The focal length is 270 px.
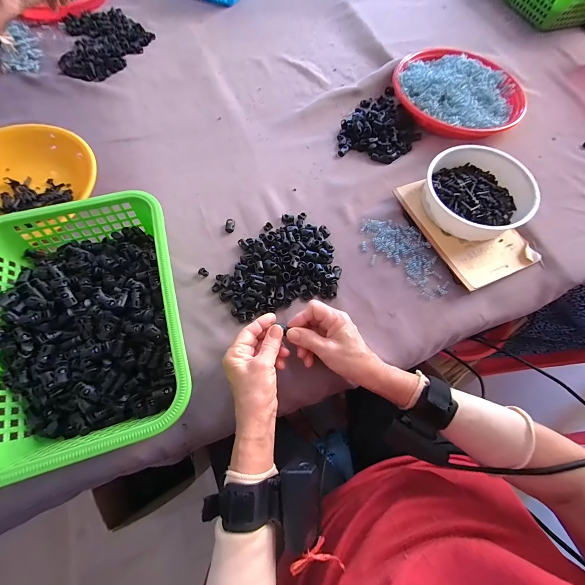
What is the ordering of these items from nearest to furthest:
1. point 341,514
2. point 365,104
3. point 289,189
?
point 341,514 < point 289,189 < point 365,104

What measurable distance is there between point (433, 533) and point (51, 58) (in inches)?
40.54

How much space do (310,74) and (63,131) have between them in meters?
0.49

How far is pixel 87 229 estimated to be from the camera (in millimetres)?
371

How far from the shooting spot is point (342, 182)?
19.23 inches

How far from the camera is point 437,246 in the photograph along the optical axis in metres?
0.43

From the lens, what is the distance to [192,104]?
544mm

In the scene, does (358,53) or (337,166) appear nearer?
(337,166)

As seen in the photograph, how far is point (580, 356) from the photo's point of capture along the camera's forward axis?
2.073 feet

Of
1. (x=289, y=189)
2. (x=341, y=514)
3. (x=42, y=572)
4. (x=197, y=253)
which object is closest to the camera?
(x=341, y=514)

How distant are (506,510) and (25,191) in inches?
30.89

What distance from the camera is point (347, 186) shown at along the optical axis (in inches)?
19.15

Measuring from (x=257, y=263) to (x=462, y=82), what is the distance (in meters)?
0.54

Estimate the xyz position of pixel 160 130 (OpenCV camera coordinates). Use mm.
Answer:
(-248, -303, 509)

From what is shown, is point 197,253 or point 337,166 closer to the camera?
point 197,253

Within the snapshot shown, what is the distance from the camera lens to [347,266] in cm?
41.7

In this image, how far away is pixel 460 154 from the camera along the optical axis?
46.9 centimetres

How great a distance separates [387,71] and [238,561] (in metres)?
0.80

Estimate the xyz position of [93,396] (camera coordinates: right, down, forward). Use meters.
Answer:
(-0.214, 0.112, 0.292)

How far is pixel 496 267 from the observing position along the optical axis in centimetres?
42.1

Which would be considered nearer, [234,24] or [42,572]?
[234,24]

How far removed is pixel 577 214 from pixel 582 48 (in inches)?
20.44

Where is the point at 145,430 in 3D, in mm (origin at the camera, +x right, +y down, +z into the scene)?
(-136, 128, 252)
